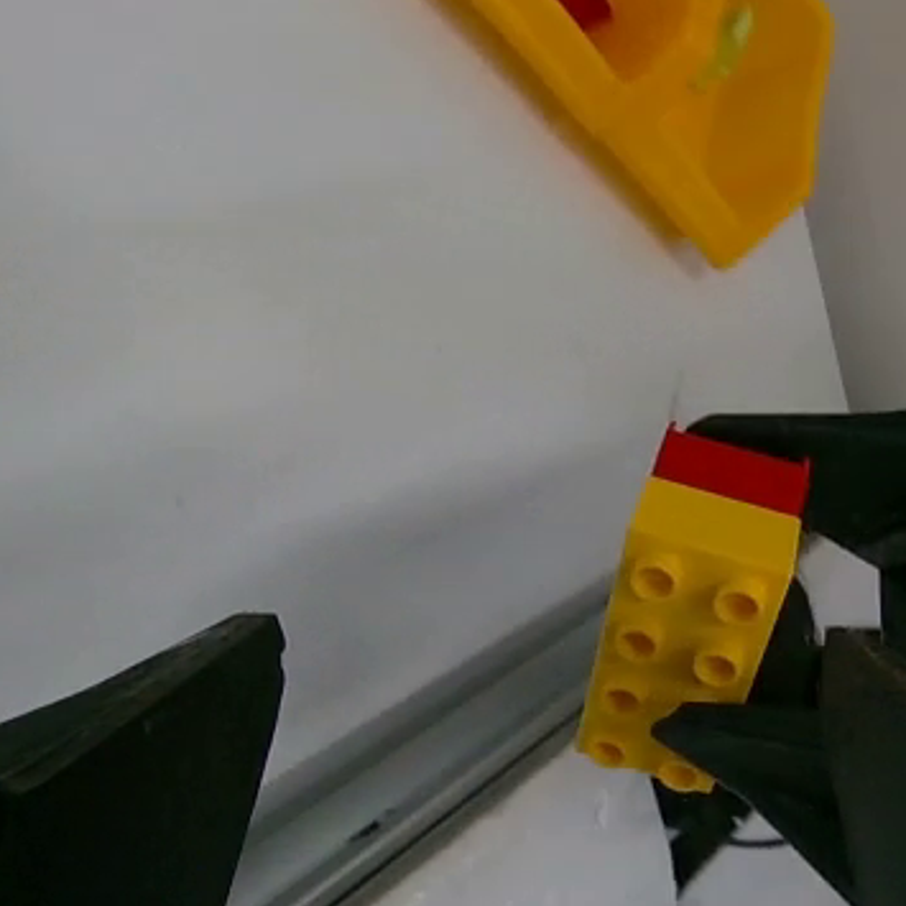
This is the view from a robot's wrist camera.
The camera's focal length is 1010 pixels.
Prompt: If the yellow-green lego seen at (705, 572) were pushed sideways toward the image's middle, would it go right or left?
Response: left

Prompt: Does dragging the yellow-green lego seen at (705, 572) rightward take it away from the middle of the image?
Response: yes

Prompt: Suppose two copies of the red lego brick seen at (695, 460) slid sideways at the same speed in opposite directions. Which way, right or left, is the one that exits the photo last going?
Response: left

